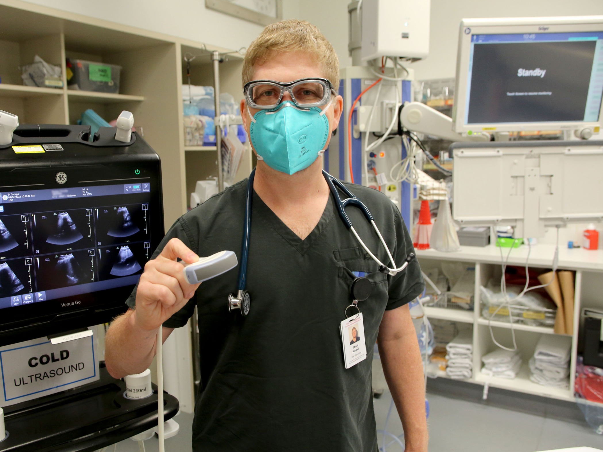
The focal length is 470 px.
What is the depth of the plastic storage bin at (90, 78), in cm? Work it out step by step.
Opposite edges: (67, 71), (120, 76)
Physical size ≈ 28.7 cm
Size in the image = sqrt((120 - 67)^2 + (76 - 71)^2) = 53 px
Depth = focal length * physical size / size in the image = 470 * 28.7 / 53 = 254.5 cm
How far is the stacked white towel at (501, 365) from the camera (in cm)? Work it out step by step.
Opposite edges: (482, 361), (521, 361)
Physical size ≈ 25.6 cm
Size in the image = 521 - 482 = 39 px
Depth = focal length * physical size / size in the image = 470 * 25.6 / 39 = 308.5 cm
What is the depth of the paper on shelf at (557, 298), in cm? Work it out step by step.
Opposite edges: (546, 272), (565, 333)
Physical size ≈ 38.1 cm
Size in the image = sqrt((565 - 546)^2 + (333 - 272)^2) = 64 px
Depth = focal length * physical size / size in the image = 470 * 38.1 / 64 = 279.8 cm
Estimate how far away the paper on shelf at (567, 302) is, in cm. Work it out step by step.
Opposite edges: (563, 270), (572, 334)
Physical size ≈ 37.9 cm
Size in the image = sqrt((572 - 563)^2 + (334 - 270)^2) = 65 px
Depth = focal length * physical size / size in the image = 470 * 37.9 / 65 = 274.0 cm
